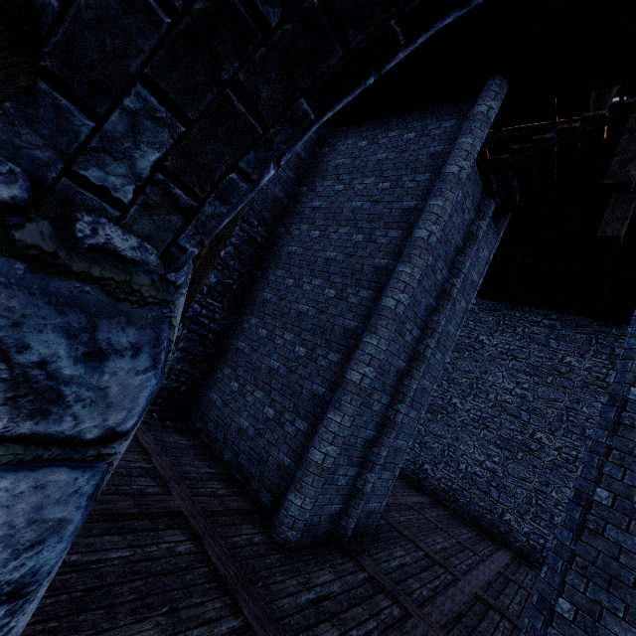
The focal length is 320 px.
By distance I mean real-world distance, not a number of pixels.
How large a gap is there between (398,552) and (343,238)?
7.35 metres

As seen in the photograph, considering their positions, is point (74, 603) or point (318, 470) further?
point (318, 470)

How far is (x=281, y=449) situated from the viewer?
6375 mm

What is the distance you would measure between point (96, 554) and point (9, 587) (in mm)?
3147

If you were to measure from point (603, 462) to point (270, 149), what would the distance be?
5.94 meters

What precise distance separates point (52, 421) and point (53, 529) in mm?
422

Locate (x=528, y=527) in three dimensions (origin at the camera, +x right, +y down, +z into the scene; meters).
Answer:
(8.03, 8.00, 12.16)

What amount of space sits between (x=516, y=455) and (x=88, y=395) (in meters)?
16.1

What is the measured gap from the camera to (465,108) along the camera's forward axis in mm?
7246

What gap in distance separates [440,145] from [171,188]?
7812mm

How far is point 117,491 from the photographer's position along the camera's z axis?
14.8 feet

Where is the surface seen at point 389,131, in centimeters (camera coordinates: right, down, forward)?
(191, -500, 853)

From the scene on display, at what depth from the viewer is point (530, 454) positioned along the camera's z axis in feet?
42.7

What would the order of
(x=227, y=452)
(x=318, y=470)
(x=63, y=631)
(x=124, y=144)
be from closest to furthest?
(x=124, y=144) < (x=63, y=631) < (x=318, y=470) < (x=227, y=452)

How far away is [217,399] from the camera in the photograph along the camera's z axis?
815 cm

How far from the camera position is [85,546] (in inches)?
135

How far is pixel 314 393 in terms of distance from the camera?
6.47m

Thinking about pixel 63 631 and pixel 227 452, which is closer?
pixel 63 631

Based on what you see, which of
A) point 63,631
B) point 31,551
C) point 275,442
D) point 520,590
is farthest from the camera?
point 520,590

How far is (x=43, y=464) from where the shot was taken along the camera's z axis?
1.04 meters

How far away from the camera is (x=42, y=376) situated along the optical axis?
98 cm

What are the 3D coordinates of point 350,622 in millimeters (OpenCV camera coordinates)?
(435, 4101, 4281)

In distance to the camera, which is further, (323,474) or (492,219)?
(492,219)
